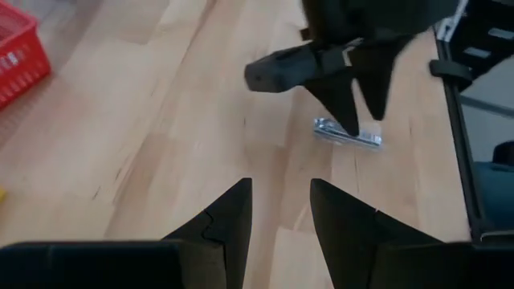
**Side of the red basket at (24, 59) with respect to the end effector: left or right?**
Confirmed: left.

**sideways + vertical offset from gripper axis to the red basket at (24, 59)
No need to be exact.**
The gripper should go 22 centimeters to the left and 5 centimeters up.

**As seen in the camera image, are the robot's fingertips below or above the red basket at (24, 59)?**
The robot's fingertips appear below the red basket at (24, 59) in the camera image.

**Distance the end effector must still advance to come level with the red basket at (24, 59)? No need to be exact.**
14 centimeters from the fingertips.

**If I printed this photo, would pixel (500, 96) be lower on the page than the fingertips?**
No.

